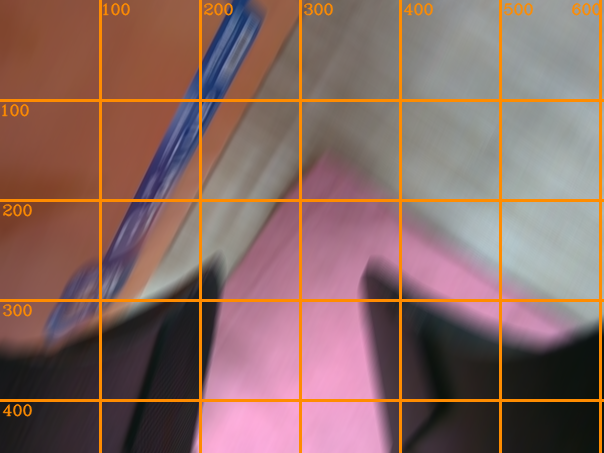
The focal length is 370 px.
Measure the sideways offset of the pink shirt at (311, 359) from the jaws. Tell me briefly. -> Measured left/right from the fingertips, the pink shirt at (311, 359) sits 0.3 inches to the right.
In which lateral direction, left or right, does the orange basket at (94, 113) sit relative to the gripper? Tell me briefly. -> For alignment with the orange basket at (94, 113), the direction of travel is left.
